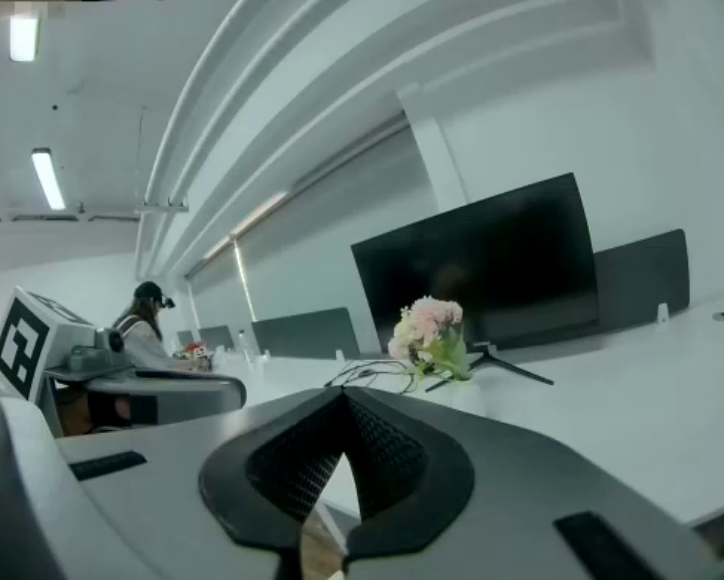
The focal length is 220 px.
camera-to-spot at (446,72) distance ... 579 millimetres.
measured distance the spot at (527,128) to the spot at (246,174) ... 1458 millimetres.
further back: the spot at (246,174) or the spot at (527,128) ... The spot at (246,174).
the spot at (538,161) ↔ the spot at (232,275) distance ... 2225 millimetres.
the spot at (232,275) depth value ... 1886 millimetres.
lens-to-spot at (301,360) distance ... 1138 millimetres.
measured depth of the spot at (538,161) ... 530 millimetres.
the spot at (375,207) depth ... 1038 millimetres.
